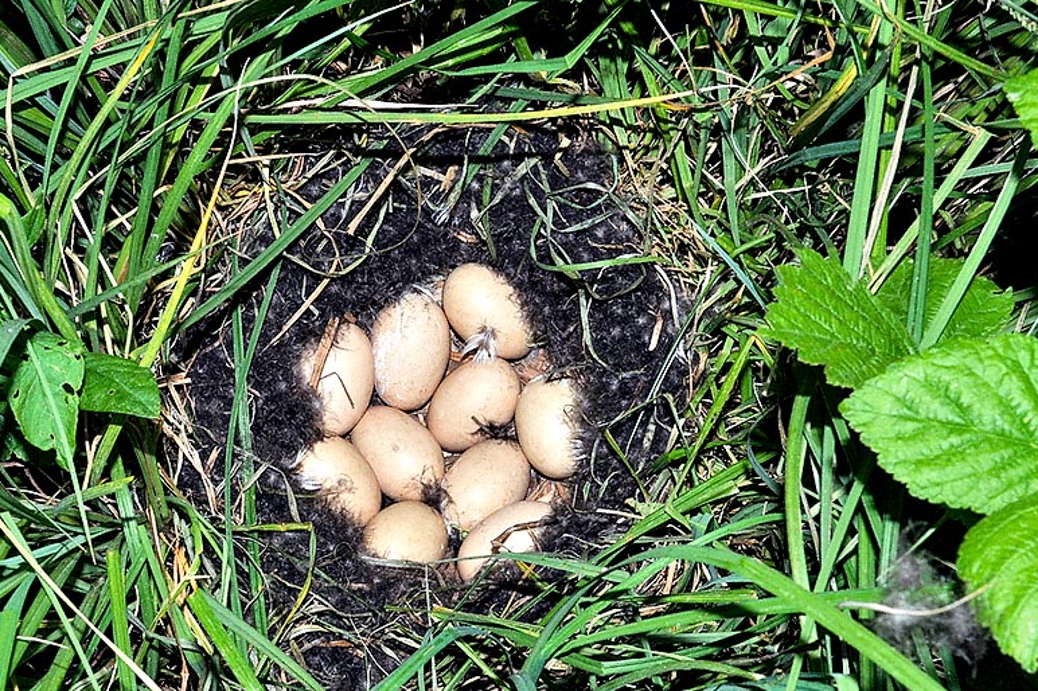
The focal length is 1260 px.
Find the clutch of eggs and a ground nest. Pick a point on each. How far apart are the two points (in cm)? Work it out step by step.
Clutch of eggs: pixel (440, 422), depth ≈ 62.3 cm
Ground nest: pixel (374, 265), depth ≈ 59.1 cm
Offset in the image plane ≈ 8.0 cm
Depth offset = 62.3 − 59.1 = 3.2 cm
Total distance = √(offset in the image plane² + depth offset²) = √(8.0² + 3.2²) = 8.6 cm
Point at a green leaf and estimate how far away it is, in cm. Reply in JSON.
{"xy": [974, 421], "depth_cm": 42.0}
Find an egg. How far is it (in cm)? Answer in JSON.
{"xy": [410, 350], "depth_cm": 60.2}
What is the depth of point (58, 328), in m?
0.483
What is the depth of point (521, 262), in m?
0.595
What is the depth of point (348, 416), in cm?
60.3
